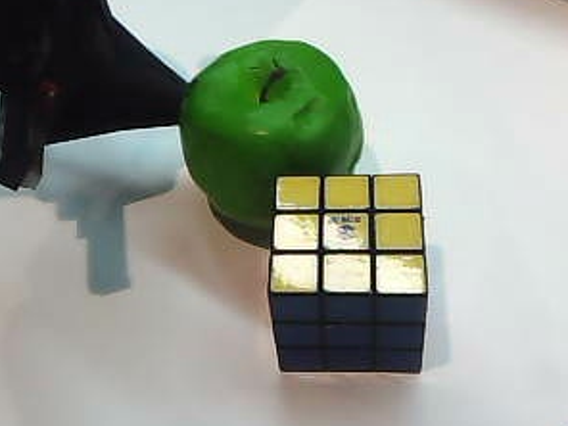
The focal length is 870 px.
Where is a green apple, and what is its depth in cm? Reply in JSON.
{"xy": [269, 110], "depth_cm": 35.9}
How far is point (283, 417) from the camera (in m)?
0.347
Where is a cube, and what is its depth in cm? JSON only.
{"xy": [350, 273], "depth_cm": 31.5}
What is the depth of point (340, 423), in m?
0.343
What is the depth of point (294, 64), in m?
0.373
